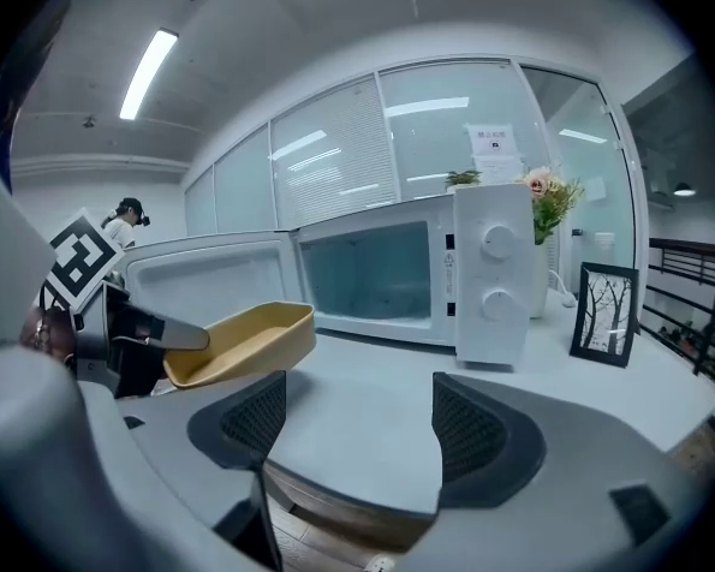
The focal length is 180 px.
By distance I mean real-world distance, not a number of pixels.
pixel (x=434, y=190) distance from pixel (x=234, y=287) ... 1.209 m
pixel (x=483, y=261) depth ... 0.200 m
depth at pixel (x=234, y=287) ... 0.308 m
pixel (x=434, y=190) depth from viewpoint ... 1.045 m
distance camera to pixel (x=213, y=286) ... 0.275 m
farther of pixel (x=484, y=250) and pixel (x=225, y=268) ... pixel (x=225, y=268)
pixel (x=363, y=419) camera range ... 0.184 m
